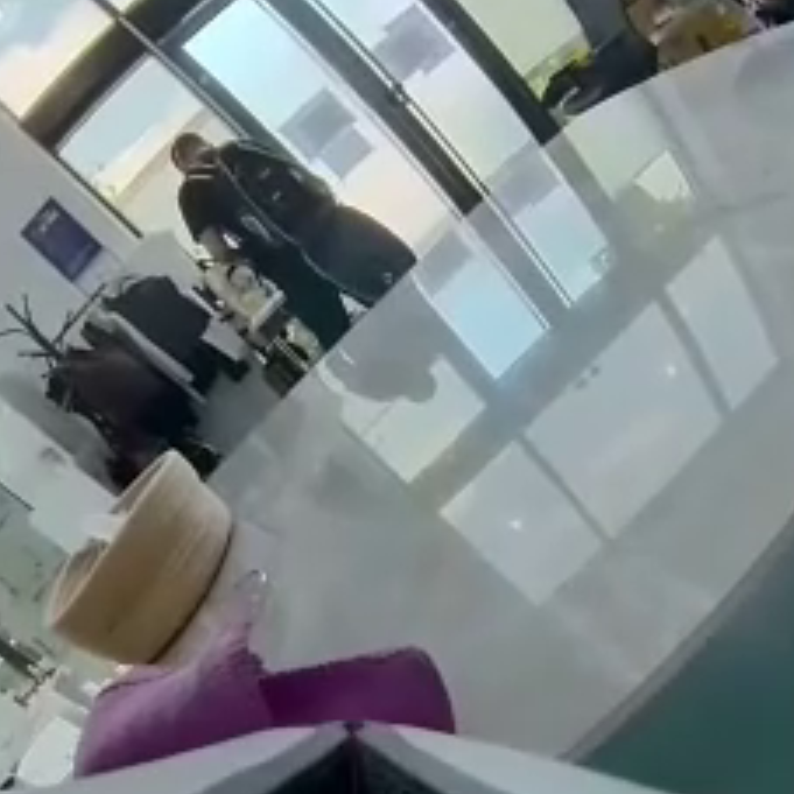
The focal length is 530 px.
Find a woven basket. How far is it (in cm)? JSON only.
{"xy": [138, 589], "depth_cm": 40.3}
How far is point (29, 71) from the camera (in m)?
2.59
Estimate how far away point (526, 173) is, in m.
0.68
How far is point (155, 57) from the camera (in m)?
2.74
